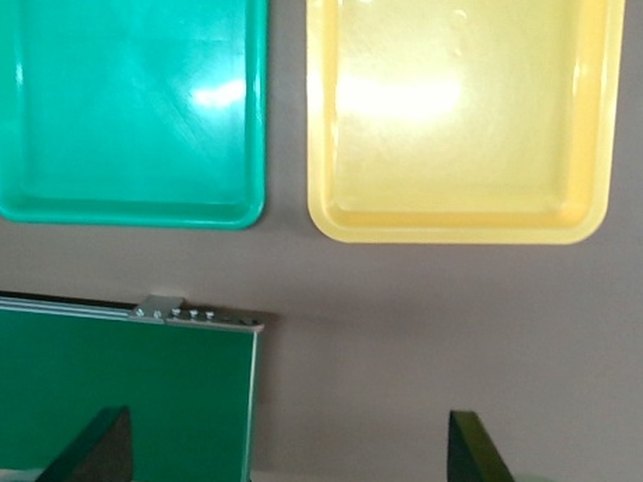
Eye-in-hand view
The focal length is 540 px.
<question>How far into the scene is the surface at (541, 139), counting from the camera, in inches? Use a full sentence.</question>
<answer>Looking through the camera, the surface at (541, 139) is about 19.1 inches away.</answer>
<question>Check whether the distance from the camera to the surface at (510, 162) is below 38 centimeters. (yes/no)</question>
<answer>no</answer>
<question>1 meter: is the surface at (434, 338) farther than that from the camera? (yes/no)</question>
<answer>no</answer>
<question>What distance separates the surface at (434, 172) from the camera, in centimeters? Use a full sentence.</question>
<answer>Relative to the camera, the surface at (434, 172) sits at a depth of 49.6 centimeters.</answer>
